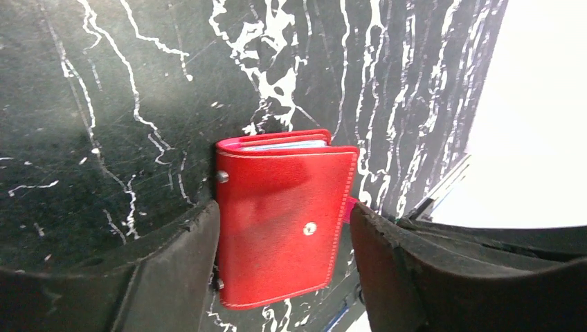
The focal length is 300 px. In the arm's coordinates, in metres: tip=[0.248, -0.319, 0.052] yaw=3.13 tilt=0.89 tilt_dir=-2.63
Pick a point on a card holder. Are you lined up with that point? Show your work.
Card holder: at (282, 186)
Where the gripper would land if lowered straight down: (264, 194)
Offset right in the image ≈ 0.010 m
Offset up in the image ≈ 0.002 m
Image right, in the arm's axes = (cos(yaw), sin(yaw)) = (cos(3.13), sin(3.13)) = (-1.000, 0.012)
Image up, in the arm's axes = (-sin(yaw), cos(yaw)) = (-0.012, -1.000)
Move = offset right · image right + offset up · image up = 0.010 · (-1.000, 0.012) + 0.002 · (-0.012, -1.000) = (-0.010, -0.002) m
New position = tip + move = (0.248, -0.319) + (-0.010, -0.002) = (0.238, -0.321) m
Distance to move = √((-0.010)² + (-0.002)²) = 0.010 m
Lined up (within 0.02 m)? 0.010 < 0.02, so yes
